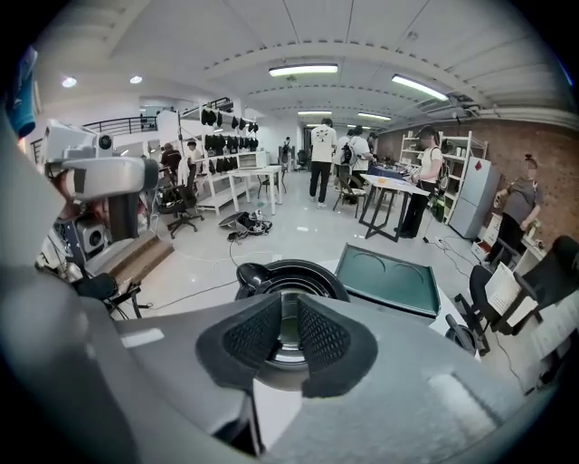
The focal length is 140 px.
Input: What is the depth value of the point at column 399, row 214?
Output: About 2.32 meters
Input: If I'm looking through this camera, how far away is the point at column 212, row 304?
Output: About 0.98 meters
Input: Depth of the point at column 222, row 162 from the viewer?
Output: About 2.32 meters
